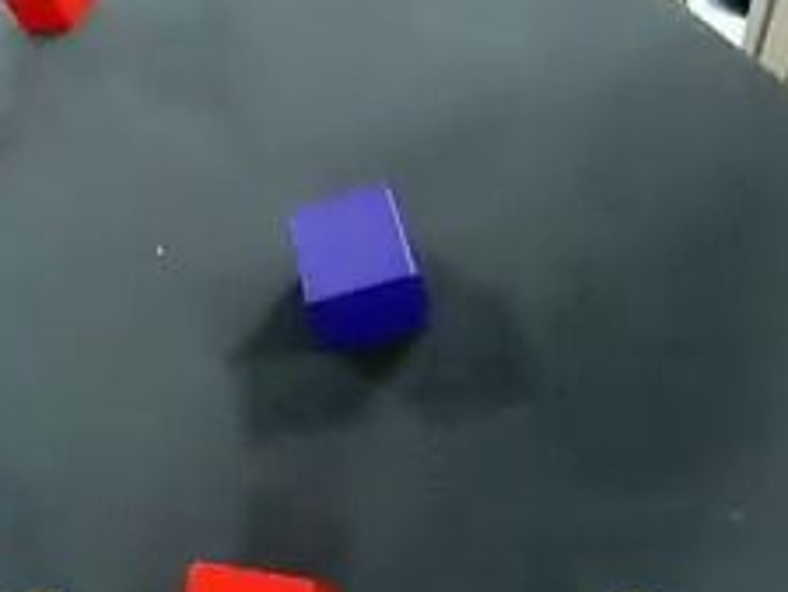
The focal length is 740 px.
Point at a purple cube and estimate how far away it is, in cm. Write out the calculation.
Location: (355, 260)
Opposite edges: (333, 201), (381, 344)
Span in pixels = √((381 − 333)² + (344 − 201)²) = 151 px
Physical span ≈ 4.2 cm
Depth = focal length × physical span / span in pixels = 740 × 4.2 / 151 = 20.6 cm
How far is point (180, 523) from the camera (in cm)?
20.2
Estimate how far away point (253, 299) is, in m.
0.229
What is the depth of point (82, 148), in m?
0.277
